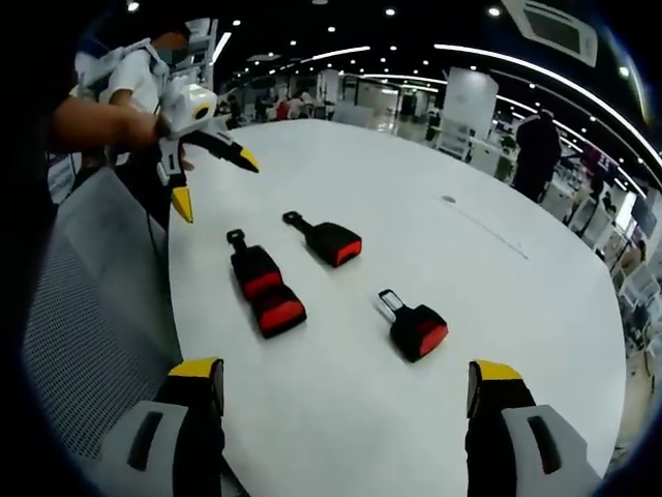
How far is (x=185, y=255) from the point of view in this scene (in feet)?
0.981

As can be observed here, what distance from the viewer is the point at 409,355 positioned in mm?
209

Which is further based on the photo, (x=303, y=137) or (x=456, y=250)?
(x=303, y=137)

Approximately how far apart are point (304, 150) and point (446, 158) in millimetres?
671

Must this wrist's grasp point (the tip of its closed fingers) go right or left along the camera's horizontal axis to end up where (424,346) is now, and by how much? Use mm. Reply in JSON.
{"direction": "right", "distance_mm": 85}

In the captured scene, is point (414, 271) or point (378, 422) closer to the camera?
point (378, 422)

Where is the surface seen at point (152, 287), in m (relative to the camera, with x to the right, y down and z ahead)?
(-0.272, 0.046, 0.234)

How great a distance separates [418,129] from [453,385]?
5.443m

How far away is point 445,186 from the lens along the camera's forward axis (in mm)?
589

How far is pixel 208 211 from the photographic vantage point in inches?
15.74

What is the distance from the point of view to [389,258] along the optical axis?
12.81 inches

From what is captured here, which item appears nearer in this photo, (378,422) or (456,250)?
(378,422)

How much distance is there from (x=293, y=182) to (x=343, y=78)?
20.818ft

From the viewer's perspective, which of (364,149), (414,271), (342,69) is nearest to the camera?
(414,271)

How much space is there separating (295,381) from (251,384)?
0.043 metres

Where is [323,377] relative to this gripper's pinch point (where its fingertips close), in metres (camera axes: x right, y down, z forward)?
(-0.018, 0.056, 0.064)

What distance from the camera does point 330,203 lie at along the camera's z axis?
0.438 meters

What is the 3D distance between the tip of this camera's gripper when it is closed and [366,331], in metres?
0.112

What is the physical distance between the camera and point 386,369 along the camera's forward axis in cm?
19.9

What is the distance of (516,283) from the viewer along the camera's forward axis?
0.299m

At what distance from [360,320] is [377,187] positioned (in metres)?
0.372

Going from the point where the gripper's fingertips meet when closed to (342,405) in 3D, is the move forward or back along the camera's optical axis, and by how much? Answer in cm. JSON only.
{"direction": "forward", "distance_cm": 4.4}

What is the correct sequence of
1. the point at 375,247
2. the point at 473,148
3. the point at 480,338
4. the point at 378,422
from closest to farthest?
1. the point at 378,422
2. the point at 480,338
3. the point at 375,247
4. the point at 473,148

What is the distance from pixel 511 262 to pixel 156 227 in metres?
0.712

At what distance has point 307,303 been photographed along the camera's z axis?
255 mm

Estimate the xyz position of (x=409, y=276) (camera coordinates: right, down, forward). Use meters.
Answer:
(0.100, 0.030, 0.298)

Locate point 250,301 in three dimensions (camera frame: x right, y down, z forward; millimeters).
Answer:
(-98, 52, 229)
